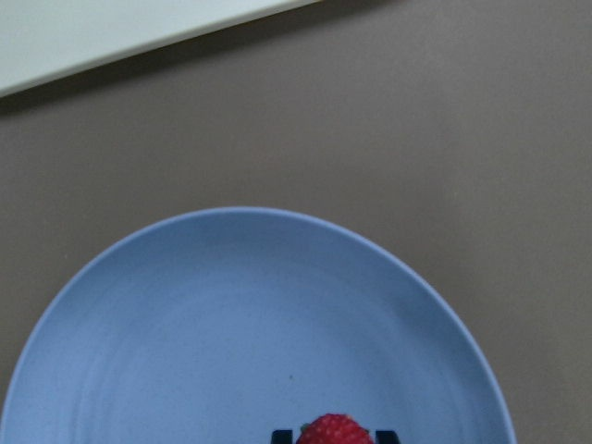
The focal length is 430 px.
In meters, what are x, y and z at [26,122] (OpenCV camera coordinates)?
(-0.152, -0.055, 0.239)

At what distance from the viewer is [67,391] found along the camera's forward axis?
204 mm

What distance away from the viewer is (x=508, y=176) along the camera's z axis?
0.659 ft

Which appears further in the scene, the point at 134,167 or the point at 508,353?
the point at 134,167

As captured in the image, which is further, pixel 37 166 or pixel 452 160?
pixel 37 166

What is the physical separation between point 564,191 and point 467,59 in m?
0.078

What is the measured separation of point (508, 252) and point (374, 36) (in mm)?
125

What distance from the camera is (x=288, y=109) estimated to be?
219 millimetres

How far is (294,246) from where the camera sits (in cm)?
19.6

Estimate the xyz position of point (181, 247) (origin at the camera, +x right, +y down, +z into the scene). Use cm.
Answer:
(-5.4, 1.3, 20.0)

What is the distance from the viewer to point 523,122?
0.203 meters

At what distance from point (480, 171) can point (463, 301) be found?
6.2 centimetres

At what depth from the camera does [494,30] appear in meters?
0.209

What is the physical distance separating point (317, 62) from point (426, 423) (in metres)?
0.179

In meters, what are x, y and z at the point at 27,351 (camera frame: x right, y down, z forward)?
(-0.123, 0.060, 0.194)

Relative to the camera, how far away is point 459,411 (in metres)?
0.180

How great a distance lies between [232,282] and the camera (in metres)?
0.209

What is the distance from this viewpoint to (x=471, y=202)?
202 mm

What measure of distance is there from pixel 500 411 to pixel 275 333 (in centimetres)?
10.1

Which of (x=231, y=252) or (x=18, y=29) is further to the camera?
(x=18, y=29)

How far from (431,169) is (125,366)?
17.9 centimetres
